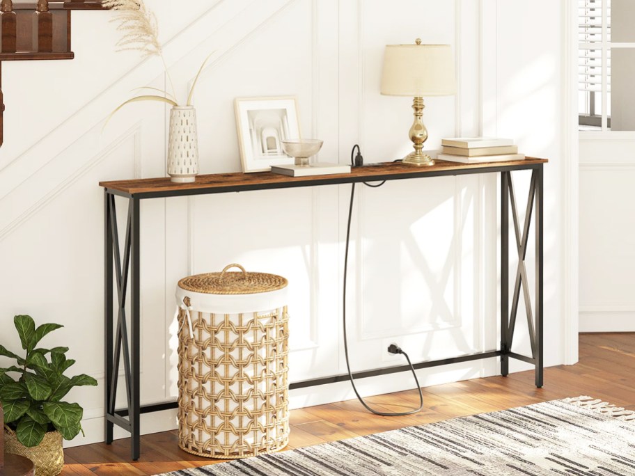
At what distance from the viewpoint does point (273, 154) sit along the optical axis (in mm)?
5996

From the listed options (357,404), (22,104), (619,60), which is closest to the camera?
(22,104)

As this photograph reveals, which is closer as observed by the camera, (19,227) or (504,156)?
(19,227)

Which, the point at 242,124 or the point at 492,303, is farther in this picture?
the point at 492,303

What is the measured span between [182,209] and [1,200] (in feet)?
2.60

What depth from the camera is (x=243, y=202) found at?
19.9 feet

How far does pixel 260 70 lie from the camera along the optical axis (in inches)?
237

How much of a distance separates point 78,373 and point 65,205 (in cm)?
65

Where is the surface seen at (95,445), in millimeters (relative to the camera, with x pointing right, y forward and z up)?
(-843, 5712, -788)

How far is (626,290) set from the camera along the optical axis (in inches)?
324

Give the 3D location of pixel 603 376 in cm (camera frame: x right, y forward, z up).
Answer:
(133, 701, -65)

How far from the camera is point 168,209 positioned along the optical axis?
5.81 metres

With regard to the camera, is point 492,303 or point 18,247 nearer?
point 18,247

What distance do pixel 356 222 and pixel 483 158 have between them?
2.00 feet

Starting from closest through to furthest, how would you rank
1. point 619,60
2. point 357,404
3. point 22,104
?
point 22,104 → point 357,404 → point 619,60

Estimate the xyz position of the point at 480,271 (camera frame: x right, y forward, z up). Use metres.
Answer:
(0.76, 7.01, -0.15)

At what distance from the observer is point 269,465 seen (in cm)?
535

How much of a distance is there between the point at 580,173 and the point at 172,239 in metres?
2.96

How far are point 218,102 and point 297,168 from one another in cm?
45

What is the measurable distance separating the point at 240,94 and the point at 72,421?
1574mm

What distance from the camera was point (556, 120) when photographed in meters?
7.23

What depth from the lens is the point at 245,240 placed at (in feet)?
20.0

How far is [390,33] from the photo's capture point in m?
6.46
